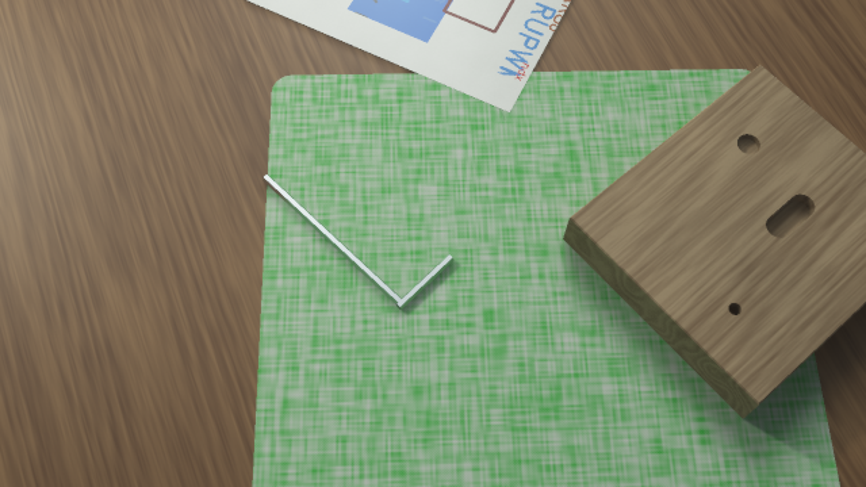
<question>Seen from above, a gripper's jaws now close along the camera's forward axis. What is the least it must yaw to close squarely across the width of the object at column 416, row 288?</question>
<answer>44°</answer>
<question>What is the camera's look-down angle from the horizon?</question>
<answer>65°</answer>
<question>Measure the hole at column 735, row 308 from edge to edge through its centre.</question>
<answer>0.5 centimetres</answer>
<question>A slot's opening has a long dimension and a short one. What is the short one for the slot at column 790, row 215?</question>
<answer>1.0 centimetres</answer>
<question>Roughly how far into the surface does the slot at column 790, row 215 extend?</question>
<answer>0.5 centimetres</answer>
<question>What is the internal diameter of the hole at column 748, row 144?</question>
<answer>0.9 centimetres</answer>
